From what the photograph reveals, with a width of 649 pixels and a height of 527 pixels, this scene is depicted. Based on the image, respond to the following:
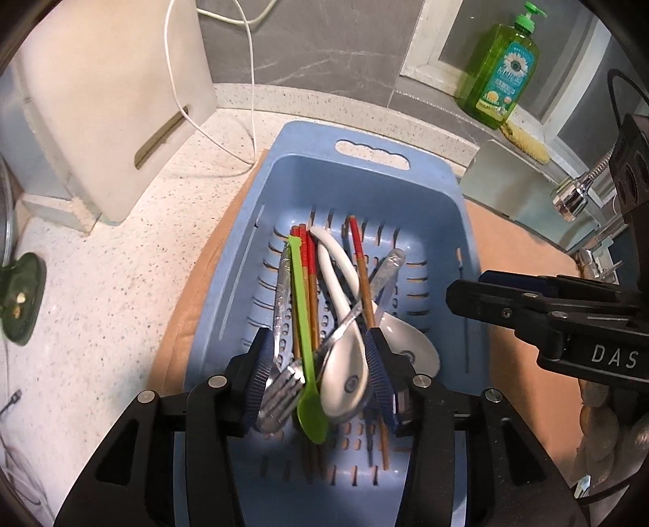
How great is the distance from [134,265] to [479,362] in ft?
1.025

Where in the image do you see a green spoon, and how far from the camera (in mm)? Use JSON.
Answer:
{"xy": [302, 307], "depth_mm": 194}

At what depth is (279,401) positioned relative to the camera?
15.8 cm

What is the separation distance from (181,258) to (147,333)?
0.263 feet

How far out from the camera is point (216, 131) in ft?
1.038

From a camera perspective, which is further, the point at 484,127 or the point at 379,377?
the point at 484,127

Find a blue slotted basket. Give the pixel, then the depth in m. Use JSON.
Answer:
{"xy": [405, 161], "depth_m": 0.216}

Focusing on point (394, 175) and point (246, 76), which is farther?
point (246, 76)

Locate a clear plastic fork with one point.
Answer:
(280, 384)

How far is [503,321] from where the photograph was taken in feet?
0.293

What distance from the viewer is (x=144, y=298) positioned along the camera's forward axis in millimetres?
193

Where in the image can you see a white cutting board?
(113, 101)

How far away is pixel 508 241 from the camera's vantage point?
0.864 ft

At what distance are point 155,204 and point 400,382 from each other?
0.301 meters

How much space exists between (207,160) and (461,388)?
36.7cm

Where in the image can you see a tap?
[575,194]

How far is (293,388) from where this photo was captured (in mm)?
165

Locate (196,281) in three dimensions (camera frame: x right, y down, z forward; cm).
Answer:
(-11.1, 1.1, 20.4)

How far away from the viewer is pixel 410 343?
7.41 inches

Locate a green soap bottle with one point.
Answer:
[503,77]

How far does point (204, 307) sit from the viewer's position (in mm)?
124

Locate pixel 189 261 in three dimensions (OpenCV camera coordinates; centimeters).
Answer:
(-12.7, -0.8, 21.8)

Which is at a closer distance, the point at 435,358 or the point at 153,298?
the point at 435,358
